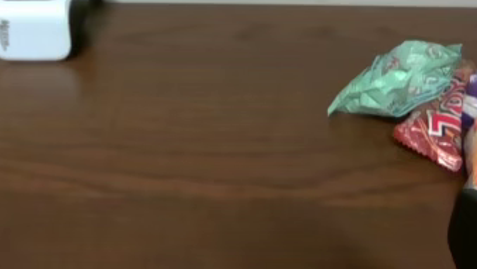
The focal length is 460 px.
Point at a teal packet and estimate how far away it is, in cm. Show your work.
Pixel: (405, 79)
Edges: (342, 111), (460, 48)
Span in the image = √((460 - 342)² + (111 - 48)²) = 134 px
True span ≈ 11.4 cm
Depth = focal length · true span / span in the image = 460 · 11.4 / 134 = 39.1 cm
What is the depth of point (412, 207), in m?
0.314
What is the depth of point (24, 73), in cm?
47.2
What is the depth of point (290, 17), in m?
0.580
